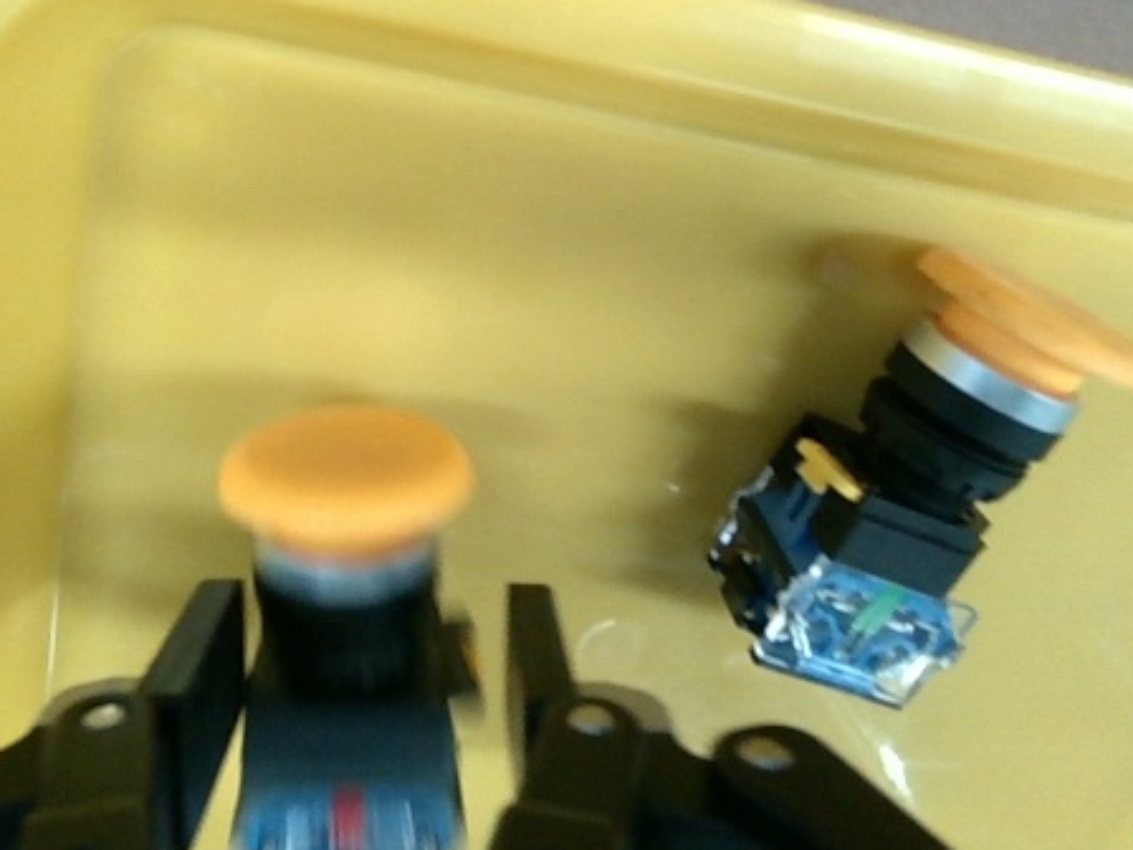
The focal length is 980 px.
<question>Would moving the yellow-orange cap at x=347, y=476 left or right bring it to the horizontal centre of the image? Return JSON.</question>
<answer>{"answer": "right"}</answer>
<question>Please say whether the yellow-orange cap at x=347, y=476 is narrow enough for gripper fingers that open to 0.07 metres. Return JSON.</question>
<answer>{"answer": true}</answer>
